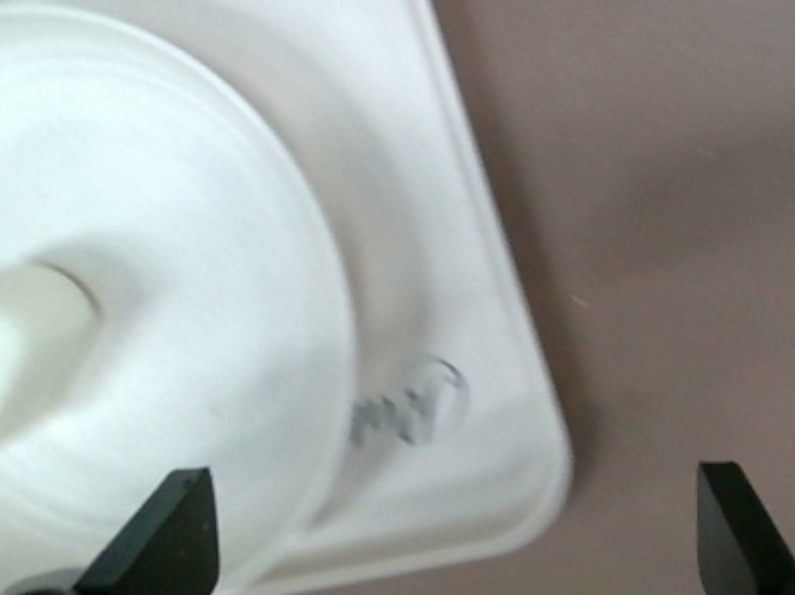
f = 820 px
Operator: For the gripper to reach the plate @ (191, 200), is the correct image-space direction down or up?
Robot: Up.
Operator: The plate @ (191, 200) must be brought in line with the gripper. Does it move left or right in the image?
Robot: Right.
